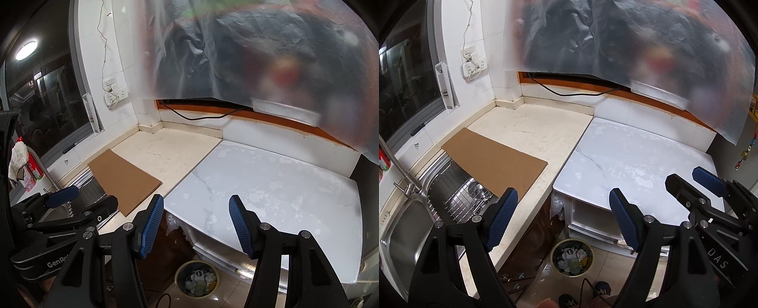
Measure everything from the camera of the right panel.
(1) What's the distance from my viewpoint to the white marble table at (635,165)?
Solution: approx. 445 millimeters
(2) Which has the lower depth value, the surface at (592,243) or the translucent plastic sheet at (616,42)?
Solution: the translucent plastic sheet at (616,42)
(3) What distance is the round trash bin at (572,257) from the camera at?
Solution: approx. 761 millimeters
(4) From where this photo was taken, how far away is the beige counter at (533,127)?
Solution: approx. 608 millimeters
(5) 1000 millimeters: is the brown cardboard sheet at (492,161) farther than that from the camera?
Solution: no
